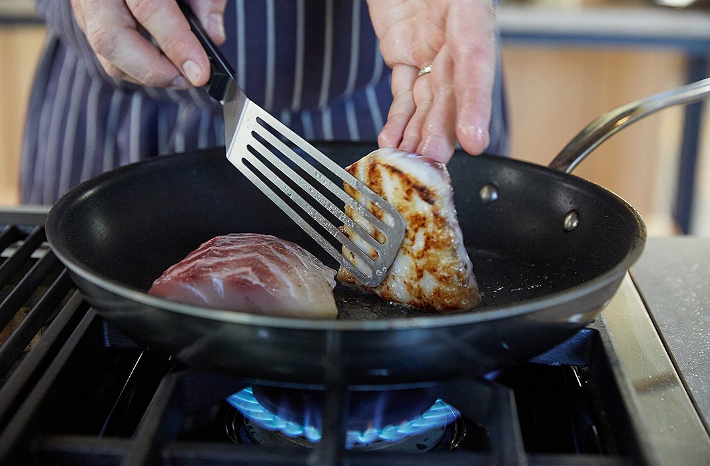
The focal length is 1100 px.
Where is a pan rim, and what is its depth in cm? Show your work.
Pixel: (344, 325)
Opposite edges: (54, 253), (616, 279)
Size in the image = sqrt((616 - 54)^2 + (279 - 253)^2) = 563 px
True size: about 24.2 cm
Distance = focal length * true size / size in the image = 1100 * 24.2 / 563 = 47.3 cm
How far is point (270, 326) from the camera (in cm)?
46.7
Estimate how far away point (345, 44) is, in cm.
83.6
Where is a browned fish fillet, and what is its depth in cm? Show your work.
Pixel: (425, 235)
Opposite edges: (387, 148), (445, 311)
Size in the image = sqrt((445 - 387)^2 + (311 - 148)^2) = 173 px
True size: about 9.7 cm
Distance = focal length * true size / size in the image = 1100 * 9.7 / 173 = 61.7 cm
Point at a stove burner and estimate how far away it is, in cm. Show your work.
Pixel: (353, 436)
Opposite edges: (227, 400), (444, 430)
Size in the image = sqrt((444 - 227)^2 + (430 - 400)^2) = 219 px
True size: about 10.5 cm
Distance = focal length * true size / size in the image = 1100 * 10.5 / 219 = 52.7 cm
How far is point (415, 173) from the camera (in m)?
0.617
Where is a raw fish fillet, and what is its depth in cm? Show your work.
Pixel: (252, 277)
Opposite edges: (155, 280), (334, 284)
Size in the image = sqrt((334 - 155)^2 + (284 - 280)^2) = 179 px
True size: about 9.3 cm
Distance = focal length * true size / size in the image = 1100 * 9.3 / 179 = 57.2 cm
